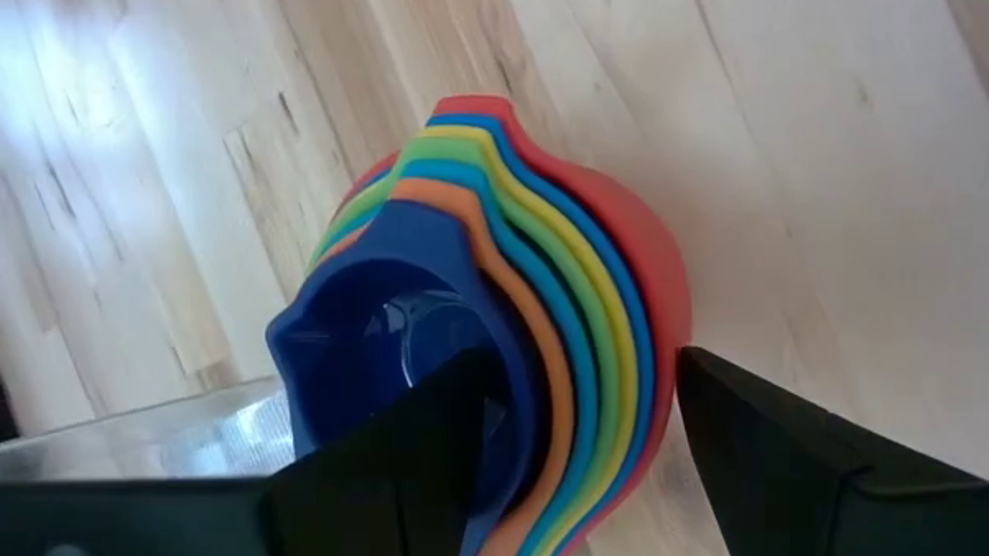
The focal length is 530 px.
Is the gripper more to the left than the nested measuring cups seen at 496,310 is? no
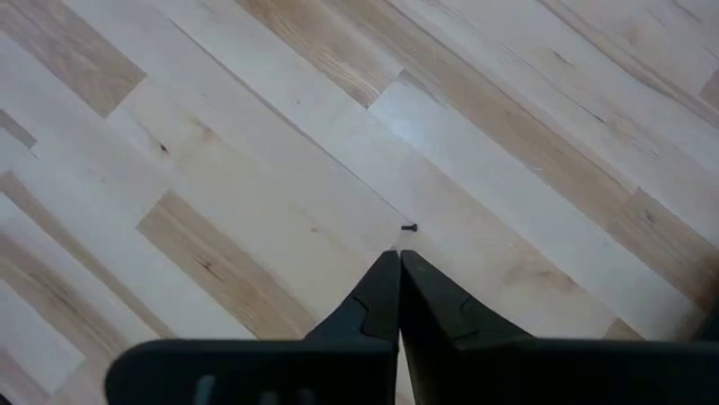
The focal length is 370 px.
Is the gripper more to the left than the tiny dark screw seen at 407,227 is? yes
